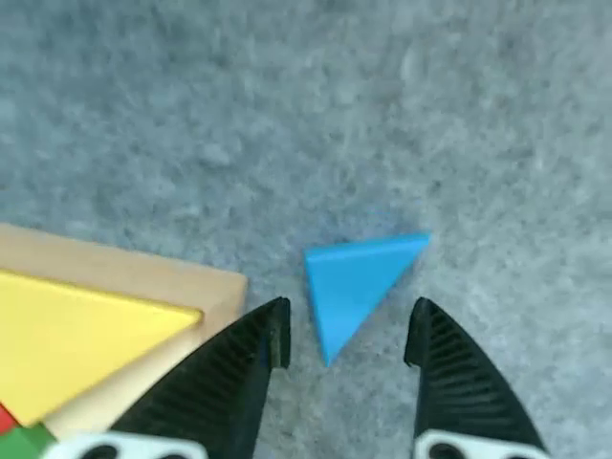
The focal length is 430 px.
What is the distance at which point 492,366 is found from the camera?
0.094 m

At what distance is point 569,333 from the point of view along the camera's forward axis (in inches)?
5.20

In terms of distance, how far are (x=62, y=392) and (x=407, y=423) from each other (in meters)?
0.108

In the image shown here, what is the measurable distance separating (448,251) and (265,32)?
0.079 metres

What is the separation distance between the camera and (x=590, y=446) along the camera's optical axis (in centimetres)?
14.2

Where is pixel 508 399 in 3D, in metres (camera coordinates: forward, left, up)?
(0.085, -0.037, -0.033)

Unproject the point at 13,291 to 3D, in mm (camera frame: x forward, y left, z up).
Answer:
(124, 88, -18)

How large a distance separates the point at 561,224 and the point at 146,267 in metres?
0.119

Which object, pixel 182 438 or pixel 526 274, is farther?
pixel 526 274

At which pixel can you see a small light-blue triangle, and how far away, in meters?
[356,277], 0.121 meters

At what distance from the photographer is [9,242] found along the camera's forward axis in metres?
0.121

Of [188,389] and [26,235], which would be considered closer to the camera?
[188,389]

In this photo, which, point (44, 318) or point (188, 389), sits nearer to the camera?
point (188, 389)

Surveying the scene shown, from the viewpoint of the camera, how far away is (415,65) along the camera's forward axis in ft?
0.378

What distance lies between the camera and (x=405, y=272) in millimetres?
128

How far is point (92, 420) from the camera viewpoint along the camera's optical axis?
0.142m

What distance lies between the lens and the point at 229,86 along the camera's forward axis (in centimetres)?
11.8

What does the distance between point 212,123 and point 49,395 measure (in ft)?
0.318
